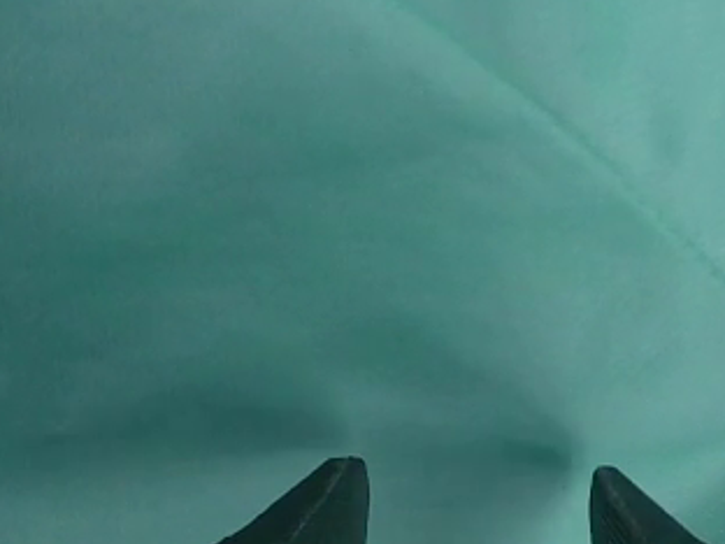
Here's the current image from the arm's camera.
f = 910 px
distance from camera to the spot at pixel (x=138, y=163) - 0.134m
the spot at pixel (x=233, y=542) z-depth - 0.105m
Euclidean distance the spot at pixel (x=207, y=59) to the spot at pixel (x=110, y=119) - 0.016m
